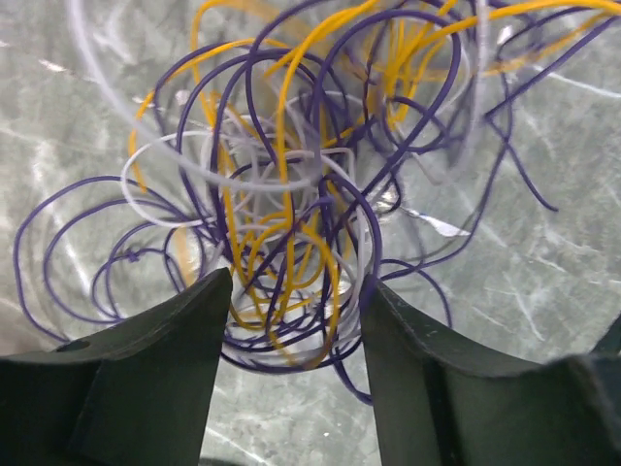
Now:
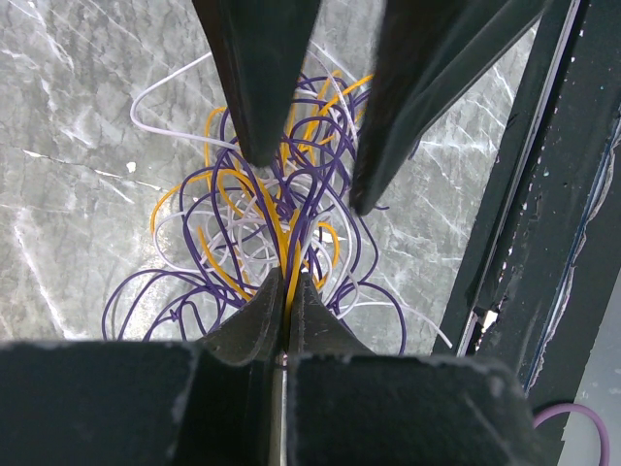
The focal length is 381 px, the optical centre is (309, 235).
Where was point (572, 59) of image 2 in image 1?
out of view
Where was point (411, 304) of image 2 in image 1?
[545, 334]
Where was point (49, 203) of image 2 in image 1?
[76, 138]
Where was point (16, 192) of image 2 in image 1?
[34, 119]
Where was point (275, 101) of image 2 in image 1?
moved
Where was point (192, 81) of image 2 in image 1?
out of view
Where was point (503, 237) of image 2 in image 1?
out of view
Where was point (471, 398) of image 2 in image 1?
on the gripper
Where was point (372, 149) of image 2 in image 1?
moved
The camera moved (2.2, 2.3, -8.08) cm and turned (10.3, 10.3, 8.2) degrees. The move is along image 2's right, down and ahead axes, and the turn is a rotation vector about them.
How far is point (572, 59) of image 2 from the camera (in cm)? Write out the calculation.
Same point in image 1: out of view, so can't triangulate
Depth ≈ 30.0 cm
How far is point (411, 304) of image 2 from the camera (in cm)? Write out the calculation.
Same point in image 1: (545, 334)
Lens distortion: small
With the camera's turn undone = (545, 334) rotated by (-10.3, -10.3, -8.2) degrees = (484, 369)
Shift in x = 484 - 411 = 73 px
Pixels from centre = 484 - 309 = 175 px
Depth = (focal length * move right - pixels from centre * move ahead) / shift = (381 * 2.2 - 175 * (-8.08)) / 73 = (838.2 - (-1414)) / 73 = 2252.2 / 73 = 30.9 cm
